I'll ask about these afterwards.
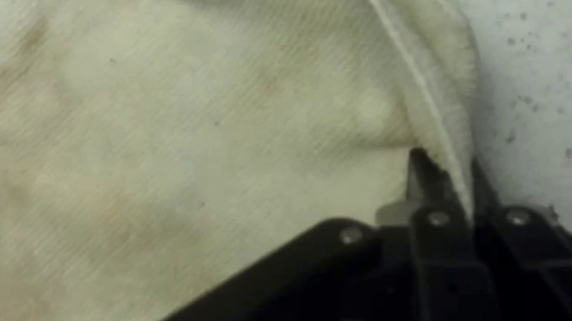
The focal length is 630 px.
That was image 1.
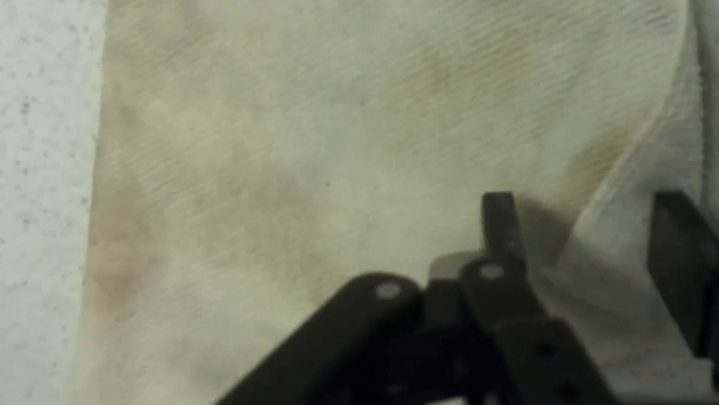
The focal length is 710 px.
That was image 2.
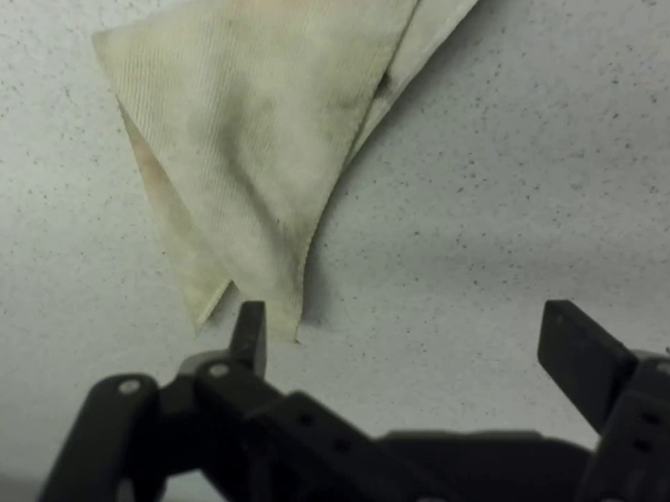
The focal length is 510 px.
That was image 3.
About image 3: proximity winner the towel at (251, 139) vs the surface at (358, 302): The towel at (251, 139).
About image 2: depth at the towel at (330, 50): 18.2 cm.
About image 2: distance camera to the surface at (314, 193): 20.2 cm.
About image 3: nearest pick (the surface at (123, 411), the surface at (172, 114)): The surface at (123, 411).
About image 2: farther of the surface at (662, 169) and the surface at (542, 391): The surface at (662, 169).
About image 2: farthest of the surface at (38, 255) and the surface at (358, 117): The surface at (38, 255).
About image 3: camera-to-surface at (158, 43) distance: 25.1 cm.
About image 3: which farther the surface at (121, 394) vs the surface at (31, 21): The surface at (31, 21).
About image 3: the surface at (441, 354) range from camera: 35.8 cm.
